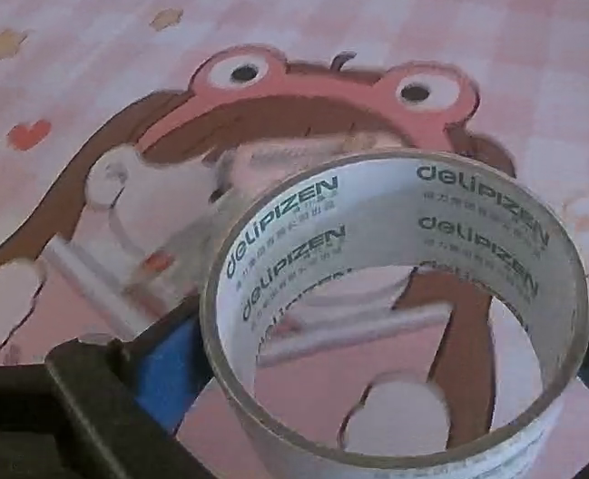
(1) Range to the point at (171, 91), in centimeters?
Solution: 33.1cm.
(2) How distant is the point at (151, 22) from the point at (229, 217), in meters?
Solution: 0.184m.
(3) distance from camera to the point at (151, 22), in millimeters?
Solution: 378mm.
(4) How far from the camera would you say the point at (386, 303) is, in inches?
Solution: 9.3in.
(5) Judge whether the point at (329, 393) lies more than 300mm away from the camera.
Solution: No.
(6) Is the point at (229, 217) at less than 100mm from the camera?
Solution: No.
